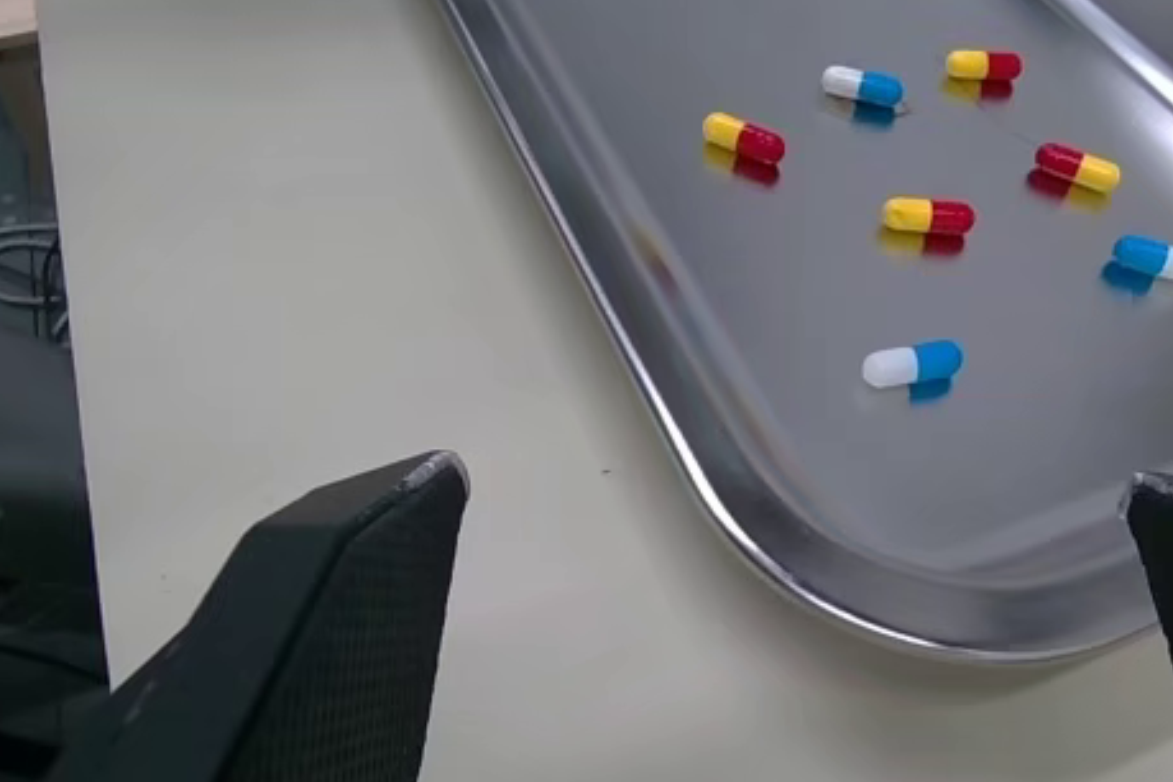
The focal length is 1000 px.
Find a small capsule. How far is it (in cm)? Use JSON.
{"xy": [727, 131], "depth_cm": 23.3}
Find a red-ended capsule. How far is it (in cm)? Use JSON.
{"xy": [941, 215], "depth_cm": 22.0}
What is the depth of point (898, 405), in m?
0.193
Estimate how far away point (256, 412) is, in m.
0.180
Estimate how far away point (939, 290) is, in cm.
21.5
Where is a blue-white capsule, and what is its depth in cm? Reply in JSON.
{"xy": [1158, 259], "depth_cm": 21.9}
